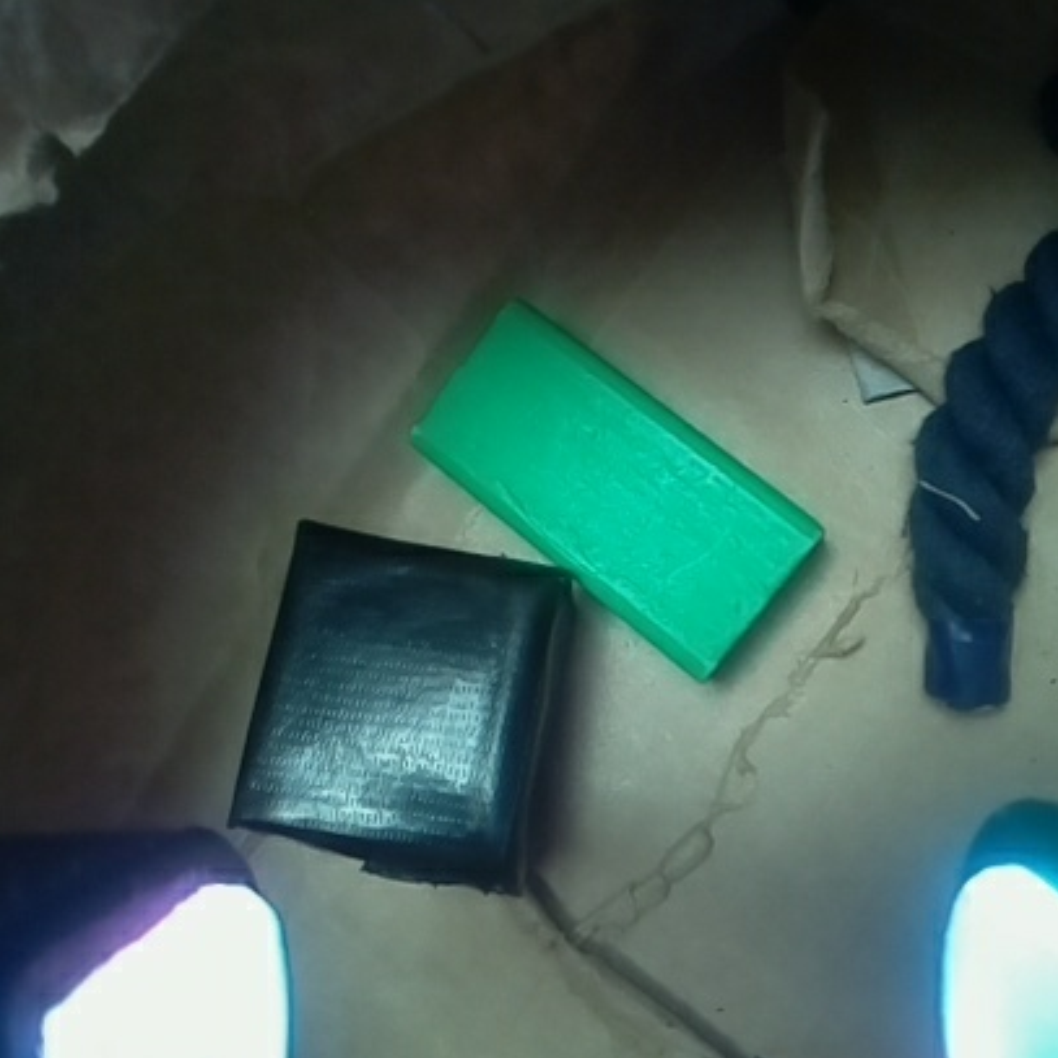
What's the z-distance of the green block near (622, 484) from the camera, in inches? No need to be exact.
5
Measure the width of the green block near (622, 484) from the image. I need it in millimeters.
29
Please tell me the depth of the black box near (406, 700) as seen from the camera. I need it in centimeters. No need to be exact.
12
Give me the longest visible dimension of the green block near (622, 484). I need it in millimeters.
61
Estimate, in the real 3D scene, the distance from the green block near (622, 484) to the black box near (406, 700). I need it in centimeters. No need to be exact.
4
